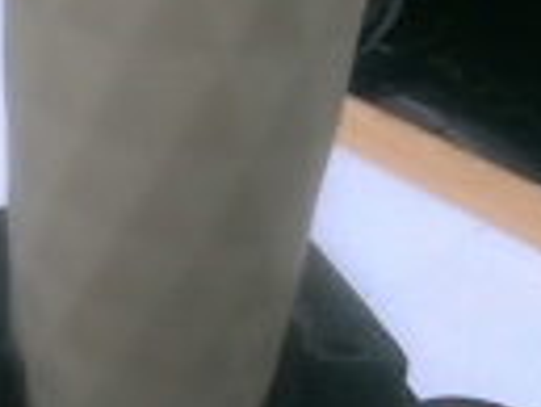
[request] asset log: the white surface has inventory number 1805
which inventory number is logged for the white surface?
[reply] Inventory number 1805
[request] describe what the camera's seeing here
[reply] A blurry close-up of a large greyish-beige, cup-like object with a faceted pattern, with black gripper parts at the bottom, a white surface with an orange-brown edge, and a dark background.
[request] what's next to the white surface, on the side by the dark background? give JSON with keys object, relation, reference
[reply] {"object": "orange-brown strip", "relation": "next to", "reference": "white surface"}
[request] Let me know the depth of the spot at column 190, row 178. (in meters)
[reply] 0.063 meters.
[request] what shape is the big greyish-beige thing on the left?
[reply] It's a roughly round column that tapers toward the bottom.
